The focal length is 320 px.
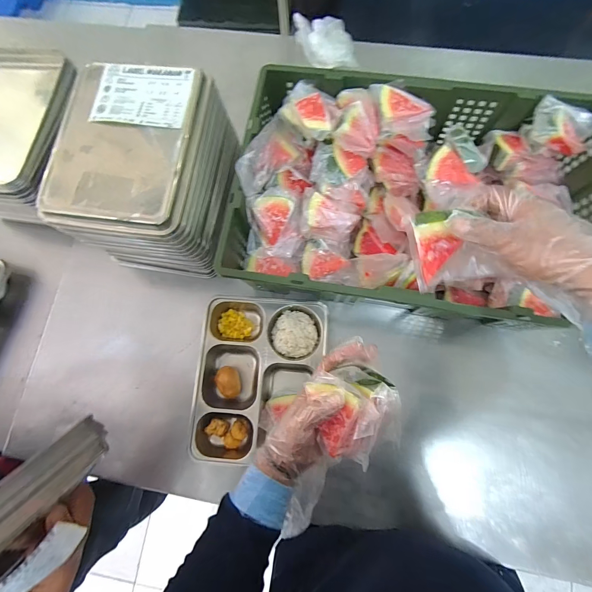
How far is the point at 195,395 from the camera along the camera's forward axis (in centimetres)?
55.7

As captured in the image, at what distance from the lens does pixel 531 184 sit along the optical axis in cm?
56.1

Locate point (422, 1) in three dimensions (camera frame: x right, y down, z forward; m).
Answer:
(0.673, -1.566, 1.725)

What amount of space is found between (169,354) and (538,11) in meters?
2.38

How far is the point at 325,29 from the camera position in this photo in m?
0.68

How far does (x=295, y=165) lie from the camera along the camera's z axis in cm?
56.9

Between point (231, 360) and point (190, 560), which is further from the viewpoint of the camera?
point (231, 360)

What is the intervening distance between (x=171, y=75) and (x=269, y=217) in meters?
0.26

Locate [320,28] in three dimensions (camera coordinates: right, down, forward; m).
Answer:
(0.052, -0.557, 0.676)

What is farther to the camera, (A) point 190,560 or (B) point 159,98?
(B) point 159,98

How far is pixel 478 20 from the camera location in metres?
1.74

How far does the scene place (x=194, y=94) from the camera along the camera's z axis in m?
0.49

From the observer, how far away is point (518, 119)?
1.795ft

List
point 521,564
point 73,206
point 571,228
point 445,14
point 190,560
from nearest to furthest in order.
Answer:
point 571,228, point 190,560, point 73,206, point 521,564, point 445,14

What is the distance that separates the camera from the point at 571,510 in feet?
1.76

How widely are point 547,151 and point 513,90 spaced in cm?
11.1

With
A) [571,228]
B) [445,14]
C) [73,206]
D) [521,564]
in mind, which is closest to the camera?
[571,228]

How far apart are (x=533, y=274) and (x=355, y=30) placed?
6.852 feet

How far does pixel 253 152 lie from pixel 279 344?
1.042ft

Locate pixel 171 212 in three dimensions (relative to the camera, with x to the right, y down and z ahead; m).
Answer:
(-0.180, -0.121, 0.468)

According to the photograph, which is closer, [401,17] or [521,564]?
[521,564]

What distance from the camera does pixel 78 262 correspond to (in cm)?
68.0

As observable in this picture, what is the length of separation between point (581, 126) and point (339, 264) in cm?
43.8
